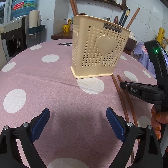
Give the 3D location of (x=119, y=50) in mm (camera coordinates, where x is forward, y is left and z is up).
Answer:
(184, -94, 89)

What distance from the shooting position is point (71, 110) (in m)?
0.14

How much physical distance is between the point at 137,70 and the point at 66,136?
0.41 metres

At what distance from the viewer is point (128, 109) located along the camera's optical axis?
0.16 m

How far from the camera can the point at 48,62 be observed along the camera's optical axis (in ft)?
0.80

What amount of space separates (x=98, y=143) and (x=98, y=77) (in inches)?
6.74

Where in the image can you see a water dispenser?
[17, 36]

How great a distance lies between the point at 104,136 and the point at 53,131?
86 mm

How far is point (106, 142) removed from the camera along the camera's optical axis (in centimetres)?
10.5

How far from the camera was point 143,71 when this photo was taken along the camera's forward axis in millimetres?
346

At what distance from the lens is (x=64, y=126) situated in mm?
117

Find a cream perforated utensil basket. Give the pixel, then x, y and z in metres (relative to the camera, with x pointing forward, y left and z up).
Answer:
(98, 51), at (0.170, -0.034, 0.074)

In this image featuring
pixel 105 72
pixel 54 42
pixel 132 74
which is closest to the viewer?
pixel 105 72

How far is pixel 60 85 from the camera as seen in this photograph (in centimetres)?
18.2

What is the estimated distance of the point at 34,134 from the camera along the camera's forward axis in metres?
0.06

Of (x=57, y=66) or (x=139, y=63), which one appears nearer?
(x=57, y=66)

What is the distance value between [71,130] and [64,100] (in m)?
0.06

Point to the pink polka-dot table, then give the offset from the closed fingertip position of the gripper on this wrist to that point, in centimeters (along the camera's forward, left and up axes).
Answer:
(54, 82), offset (5.5, 6.1, 4.3)

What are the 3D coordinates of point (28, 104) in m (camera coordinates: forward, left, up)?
(0.129, 0.112, -0.041)

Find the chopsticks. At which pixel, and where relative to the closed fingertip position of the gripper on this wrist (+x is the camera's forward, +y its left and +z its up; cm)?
(119,93), offset (6.2, -10.2, 1.6)

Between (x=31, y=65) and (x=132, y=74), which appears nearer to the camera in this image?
(x=31, y=65)
